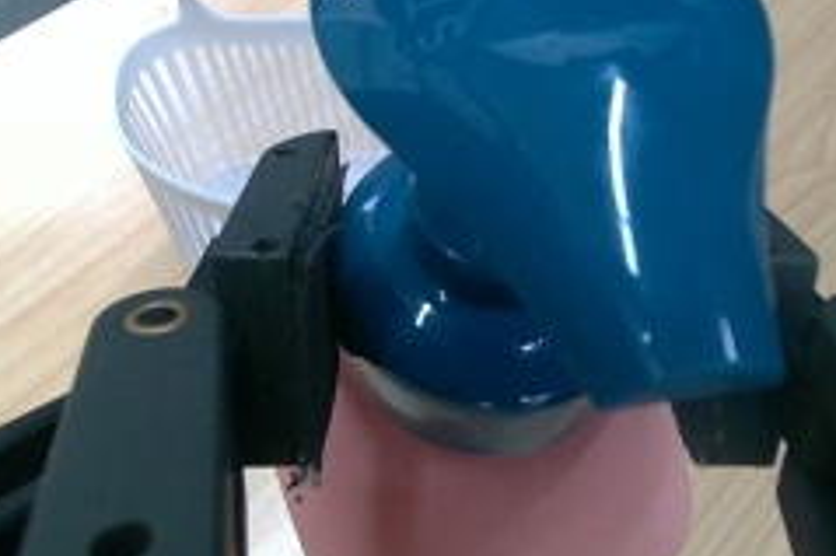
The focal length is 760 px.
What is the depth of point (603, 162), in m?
0.061
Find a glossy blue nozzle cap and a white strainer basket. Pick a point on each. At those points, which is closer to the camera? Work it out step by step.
Glossy blue nozzle cap: pixel (540, 8), depth ≈ 6.5 cm
White strainer basket: pixel (225, 89), depth ≈ 31.8 cm
Compare the depths: 6.5 < 31.8
Answer: glossy blue nozzle cap
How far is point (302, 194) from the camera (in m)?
0.095
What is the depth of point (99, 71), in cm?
41.0
